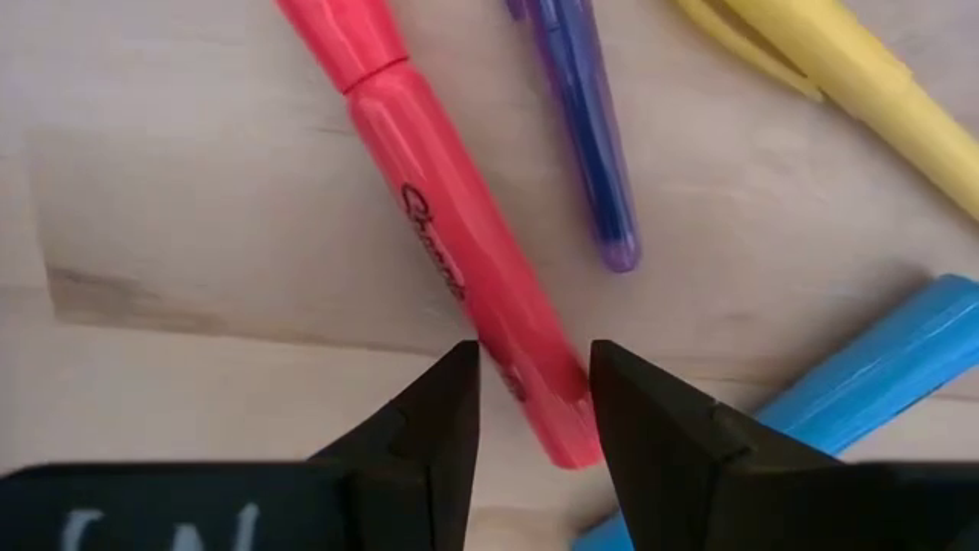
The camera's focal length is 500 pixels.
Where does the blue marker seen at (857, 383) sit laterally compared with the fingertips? Right: 7.4 cm
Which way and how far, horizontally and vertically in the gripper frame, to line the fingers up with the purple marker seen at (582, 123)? Right: 0.8 cm; up: 5.1 cm
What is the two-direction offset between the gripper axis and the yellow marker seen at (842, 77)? Right: 6.0 cm; up: 6.0 cm
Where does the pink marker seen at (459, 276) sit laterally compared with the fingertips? Left: 1.7 cm
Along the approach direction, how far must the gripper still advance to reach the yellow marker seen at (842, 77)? 1.1 cm
